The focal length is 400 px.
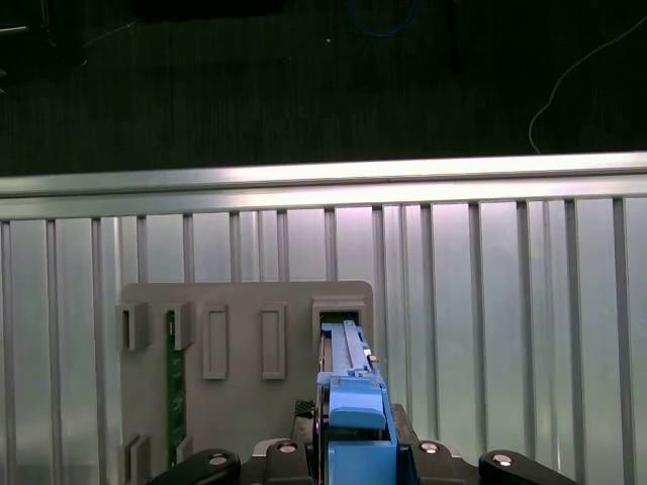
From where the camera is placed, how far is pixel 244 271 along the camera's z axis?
1.090 feet

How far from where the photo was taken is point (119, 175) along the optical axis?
1.092 ft

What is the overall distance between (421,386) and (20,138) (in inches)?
50.74

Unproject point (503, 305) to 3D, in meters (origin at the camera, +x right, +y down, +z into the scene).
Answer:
(0.149, 0.048, 0.330)

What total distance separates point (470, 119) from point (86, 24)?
1102 millimetres

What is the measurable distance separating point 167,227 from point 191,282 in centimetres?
5.1

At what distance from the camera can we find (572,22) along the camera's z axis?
1102mm

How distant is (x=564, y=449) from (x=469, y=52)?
1.07 m

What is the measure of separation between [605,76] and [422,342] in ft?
3.84

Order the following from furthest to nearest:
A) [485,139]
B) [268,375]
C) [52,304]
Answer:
[485,139], [52,304], [268,375]

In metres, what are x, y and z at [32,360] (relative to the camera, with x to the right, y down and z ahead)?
(-0.246, 0.095, 0.334)

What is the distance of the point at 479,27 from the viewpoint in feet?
3.62

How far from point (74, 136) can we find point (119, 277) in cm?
99.3

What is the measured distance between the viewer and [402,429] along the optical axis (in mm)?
122

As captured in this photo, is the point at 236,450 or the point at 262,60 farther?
the point at 262,60

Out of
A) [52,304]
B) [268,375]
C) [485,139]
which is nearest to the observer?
[268,375]

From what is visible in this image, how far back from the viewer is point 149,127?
110.1 cm

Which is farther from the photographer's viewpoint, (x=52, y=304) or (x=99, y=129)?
(x=99, y=129)

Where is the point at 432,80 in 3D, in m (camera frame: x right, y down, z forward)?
(0.300, -0.462, 1.101)

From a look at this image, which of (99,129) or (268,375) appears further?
(99,129)

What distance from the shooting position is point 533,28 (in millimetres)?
1103

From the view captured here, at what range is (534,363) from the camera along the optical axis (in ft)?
1.08

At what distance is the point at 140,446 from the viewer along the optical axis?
12.35 inches
